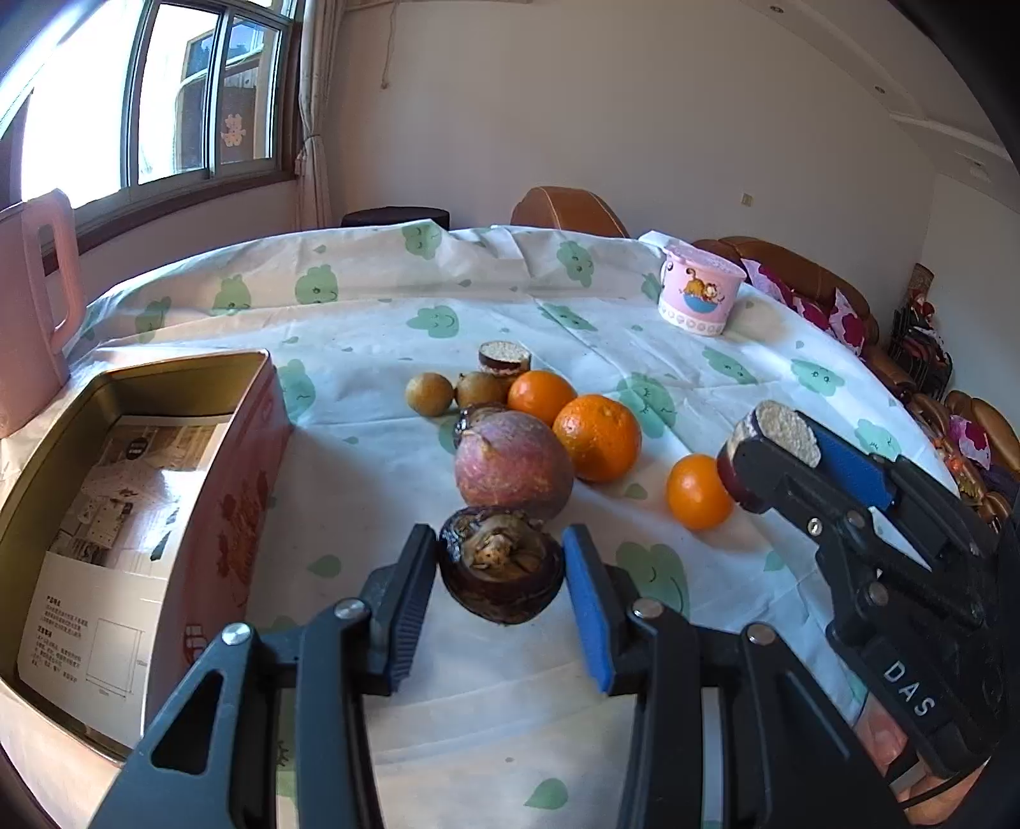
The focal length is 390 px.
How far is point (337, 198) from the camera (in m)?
1.99
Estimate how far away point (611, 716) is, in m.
0.10
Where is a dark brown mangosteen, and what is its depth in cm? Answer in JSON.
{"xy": [502, 562], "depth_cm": 10.4}
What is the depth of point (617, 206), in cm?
211.9
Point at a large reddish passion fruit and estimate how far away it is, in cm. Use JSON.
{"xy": [514, 466], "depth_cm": 13.9}
